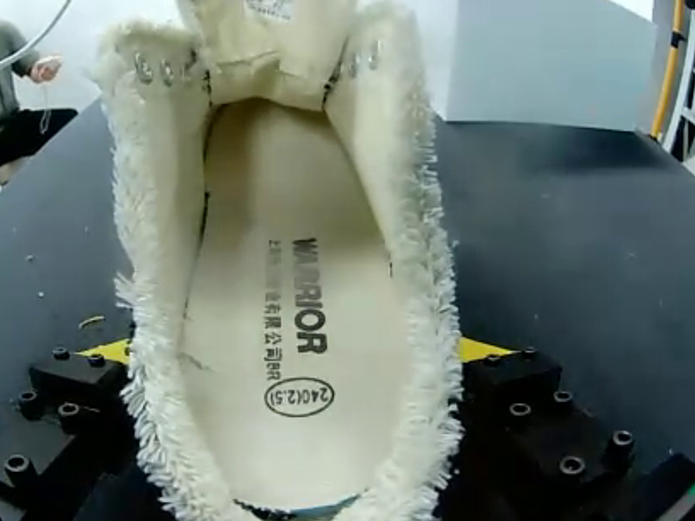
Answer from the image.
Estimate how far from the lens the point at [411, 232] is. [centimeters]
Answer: 8.8 cm
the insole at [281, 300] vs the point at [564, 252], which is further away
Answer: The point at [564, 252]
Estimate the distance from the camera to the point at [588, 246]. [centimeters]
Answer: 16.6 cm
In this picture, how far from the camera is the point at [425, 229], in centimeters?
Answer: 8.8 cm
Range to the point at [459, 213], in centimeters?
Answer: 18.2 cm
